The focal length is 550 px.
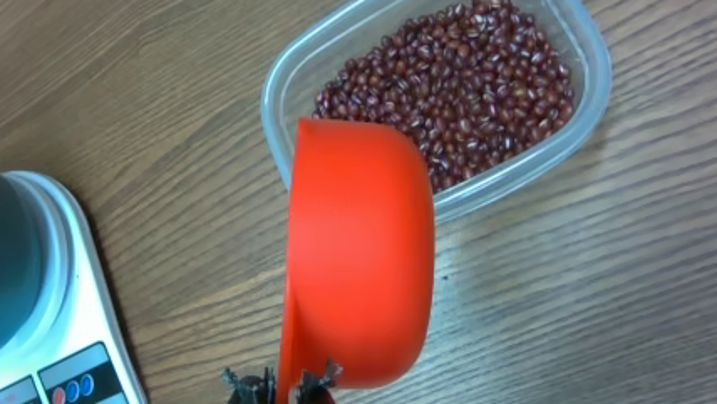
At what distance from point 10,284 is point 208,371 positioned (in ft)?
0.459

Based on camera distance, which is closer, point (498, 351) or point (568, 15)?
point (568, 15)

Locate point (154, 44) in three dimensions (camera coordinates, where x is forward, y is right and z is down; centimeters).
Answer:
(40.4, -15.7, -12.1)

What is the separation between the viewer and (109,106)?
40.9 centimetres

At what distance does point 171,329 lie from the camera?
372 mm

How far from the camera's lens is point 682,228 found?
0.296 metres

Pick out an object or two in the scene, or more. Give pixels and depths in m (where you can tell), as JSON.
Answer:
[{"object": "beans", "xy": [459, 84], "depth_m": 0.289}, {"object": "red scoop", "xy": [361, 243]}]

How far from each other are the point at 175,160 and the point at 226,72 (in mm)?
74

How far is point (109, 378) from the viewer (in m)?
0.360

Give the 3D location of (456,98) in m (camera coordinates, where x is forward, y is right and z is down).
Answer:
(0.289, 0.049, -0.054)

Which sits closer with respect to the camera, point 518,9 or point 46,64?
point 518,9

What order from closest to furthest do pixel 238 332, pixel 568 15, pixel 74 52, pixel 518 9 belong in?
pixel 568 15
pixel 518 9
pixel 238 332
pixel 74 52

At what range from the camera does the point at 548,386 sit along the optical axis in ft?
0.998

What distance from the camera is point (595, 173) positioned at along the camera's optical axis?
0.311m

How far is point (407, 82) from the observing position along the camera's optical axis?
0.298 metres

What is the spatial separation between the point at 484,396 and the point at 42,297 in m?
0.297

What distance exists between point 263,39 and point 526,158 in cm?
21.3

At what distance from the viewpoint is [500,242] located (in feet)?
1.048
